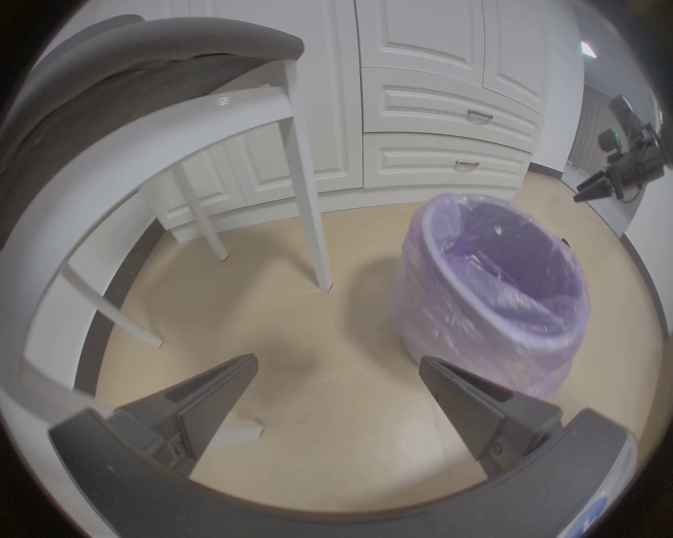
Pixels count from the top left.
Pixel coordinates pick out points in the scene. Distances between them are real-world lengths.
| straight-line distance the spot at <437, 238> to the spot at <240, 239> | 61.7 cm |
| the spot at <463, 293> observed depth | 12.8 cm |
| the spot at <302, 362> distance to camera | 32.5 cm |
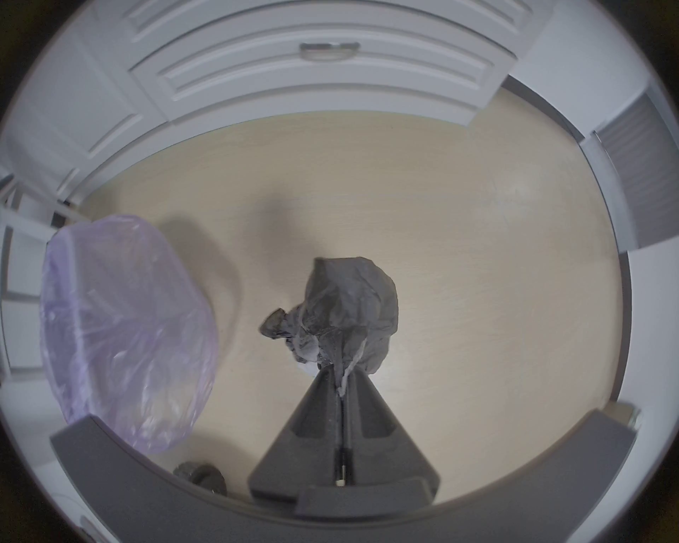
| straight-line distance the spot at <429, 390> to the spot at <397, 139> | 52.5 cm |
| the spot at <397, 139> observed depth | 35.3 cm |
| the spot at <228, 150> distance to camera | 33.6 cm |
